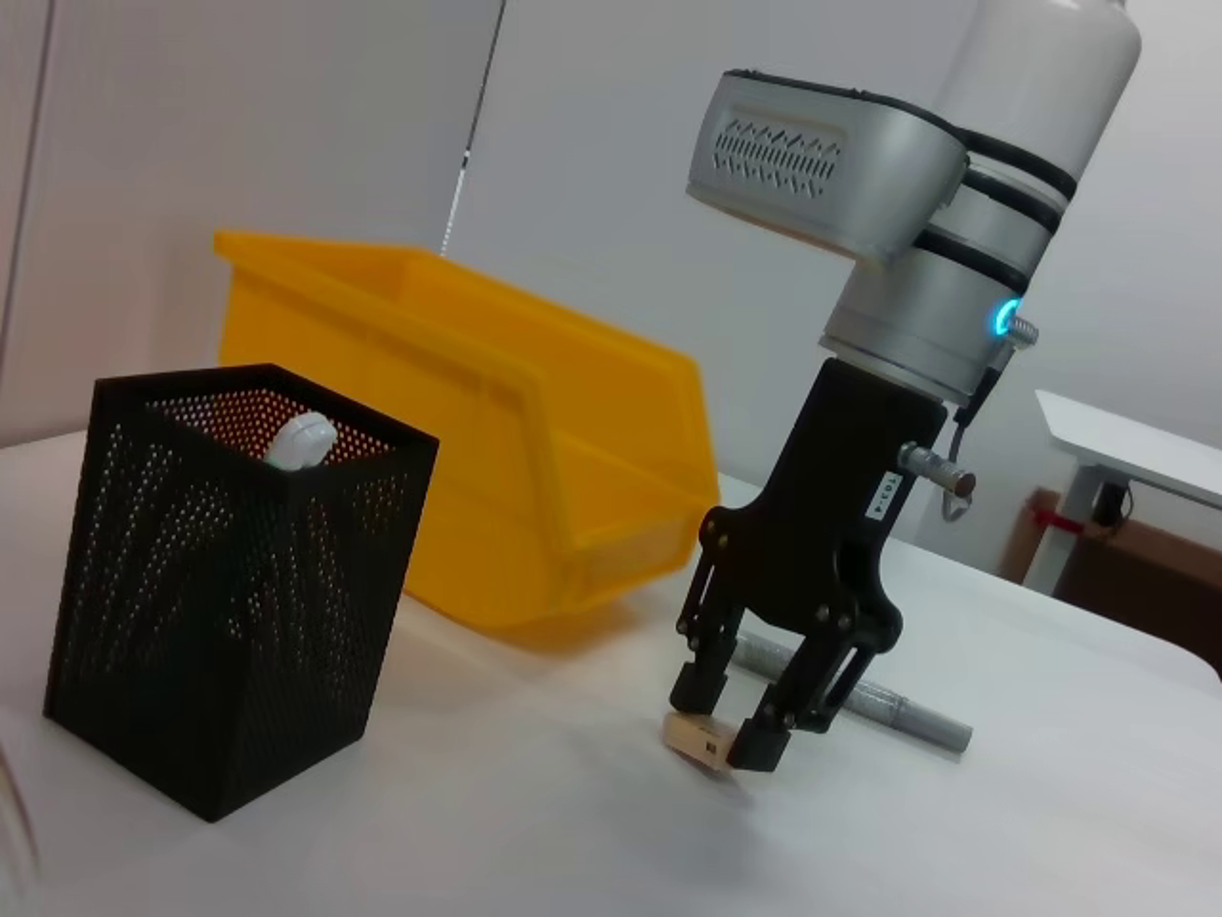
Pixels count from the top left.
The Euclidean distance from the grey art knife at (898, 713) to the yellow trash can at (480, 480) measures 0.216 m.
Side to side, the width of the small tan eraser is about 0.017 m.
